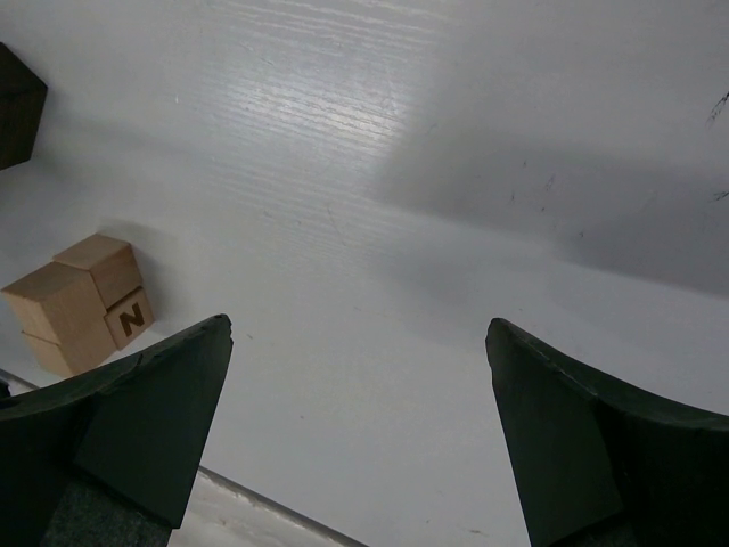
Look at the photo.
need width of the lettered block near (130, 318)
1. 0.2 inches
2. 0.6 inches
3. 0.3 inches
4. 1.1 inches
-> 4.
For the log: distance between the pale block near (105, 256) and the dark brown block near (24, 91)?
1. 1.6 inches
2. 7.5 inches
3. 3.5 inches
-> 3.
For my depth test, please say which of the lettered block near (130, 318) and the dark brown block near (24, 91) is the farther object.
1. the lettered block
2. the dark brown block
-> 1.
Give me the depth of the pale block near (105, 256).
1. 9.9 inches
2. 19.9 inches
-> 1.
